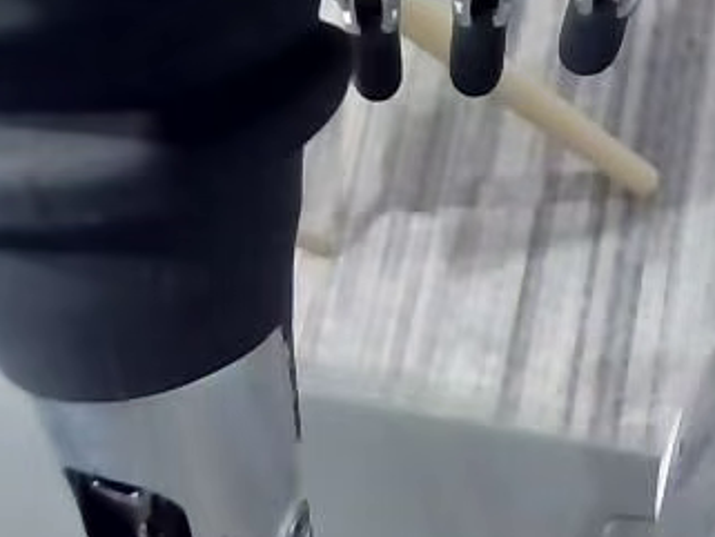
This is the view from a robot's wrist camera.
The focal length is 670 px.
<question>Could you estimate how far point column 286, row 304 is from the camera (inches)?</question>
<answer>Around 3.0 in</answer>
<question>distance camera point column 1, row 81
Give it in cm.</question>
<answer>Around 4.8 cm</answer>
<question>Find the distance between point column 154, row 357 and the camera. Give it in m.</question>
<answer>Around 0.064 m</answer>
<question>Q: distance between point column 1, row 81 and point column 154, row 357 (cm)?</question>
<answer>Around 2.7 cm</answer>
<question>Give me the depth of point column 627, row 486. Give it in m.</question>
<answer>Around 0.327 m</answer>
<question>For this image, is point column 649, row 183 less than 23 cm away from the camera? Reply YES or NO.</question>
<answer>NO</answer>
